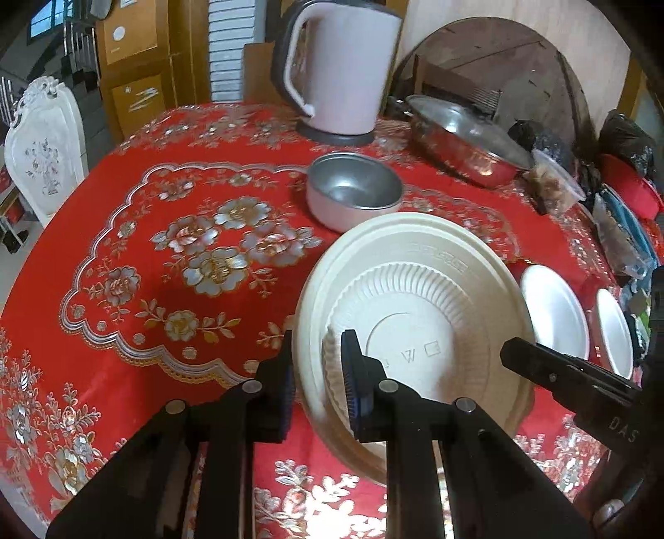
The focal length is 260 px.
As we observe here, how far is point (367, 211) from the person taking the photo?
0.725 feet

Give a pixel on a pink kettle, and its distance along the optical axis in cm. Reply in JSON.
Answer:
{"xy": [345, 71], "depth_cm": 28.1}

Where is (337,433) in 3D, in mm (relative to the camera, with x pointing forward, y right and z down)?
(83, 7, 61)

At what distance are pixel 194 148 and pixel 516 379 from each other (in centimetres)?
48.1

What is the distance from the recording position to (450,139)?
31.1cm

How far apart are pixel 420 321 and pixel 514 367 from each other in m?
0.07

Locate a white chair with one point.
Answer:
[42,145]

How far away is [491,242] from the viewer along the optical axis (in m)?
0.29

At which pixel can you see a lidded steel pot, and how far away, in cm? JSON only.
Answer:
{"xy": [465, 141], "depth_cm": 29.5}

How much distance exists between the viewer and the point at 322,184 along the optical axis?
0.889 ft

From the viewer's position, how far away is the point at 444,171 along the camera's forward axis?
1.239ft

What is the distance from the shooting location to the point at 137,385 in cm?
15.0

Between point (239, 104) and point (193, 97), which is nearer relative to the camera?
point (239, 104)

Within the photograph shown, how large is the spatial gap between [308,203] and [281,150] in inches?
5.91

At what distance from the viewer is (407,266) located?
0.15m

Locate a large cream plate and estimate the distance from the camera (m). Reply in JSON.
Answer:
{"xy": [419, 253], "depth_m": 0.151}

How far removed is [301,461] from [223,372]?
0.09 m

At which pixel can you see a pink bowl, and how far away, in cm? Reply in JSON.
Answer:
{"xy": [353, 191], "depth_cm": 28.9}

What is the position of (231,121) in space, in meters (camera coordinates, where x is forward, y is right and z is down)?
(0.414, -0.171, -0.293)

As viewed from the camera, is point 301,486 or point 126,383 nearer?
point 301,486

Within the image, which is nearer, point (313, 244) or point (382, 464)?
point (382, 464)

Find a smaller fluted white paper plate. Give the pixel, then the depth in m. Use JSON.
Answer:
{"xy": [415, 315], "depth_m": 0.153}

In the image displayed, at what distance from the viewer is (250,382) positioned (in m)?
0.08
